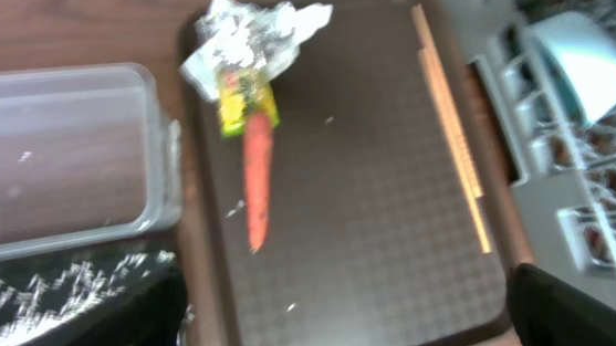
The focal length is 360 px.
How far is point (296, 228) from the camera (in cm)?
36.0
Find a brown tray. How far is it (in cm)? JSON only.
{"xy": [371, 279], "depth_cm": 35.7}
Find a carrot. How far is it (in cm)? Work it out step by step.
Pixel: (258, 130)
Edge pixels: (258, 111), (258, 249)
Span in pixels = 249 - 111 = 138 px
True span ~ 13.6 cm
Depth = focal length * true span / span in pixels = 360 * 13.6 / 138 = 35.5 cm
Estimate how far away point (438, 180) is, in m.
0.39
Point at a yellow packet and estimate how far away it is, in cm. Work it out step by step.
Pixel: (246, 90)
Edge pixels: (218, 106), (272, 96)
Span in pixels = sqrt((272 - 218)**2 + (106 - 96)**2) = 55 px
True span ~ 5.5 cm
Depth = focal length * true span / span in pixels = 360 * 5.5 / 55 = 36.0 cm
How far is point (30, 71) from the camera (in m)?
0.36
